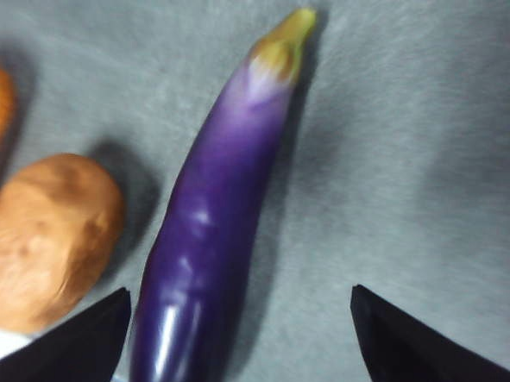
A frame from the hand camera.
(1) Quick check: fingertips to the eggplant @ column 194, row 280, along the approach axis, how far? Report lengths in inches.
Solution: Around 0.8 in
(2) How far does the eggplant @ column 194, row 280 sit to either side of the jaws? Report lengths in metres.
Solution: Left 0.018 m
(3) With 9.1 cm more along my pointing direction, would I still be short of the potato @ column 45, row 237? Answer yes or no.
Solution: No
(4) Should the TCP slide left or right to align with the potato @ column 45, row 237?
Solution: Left
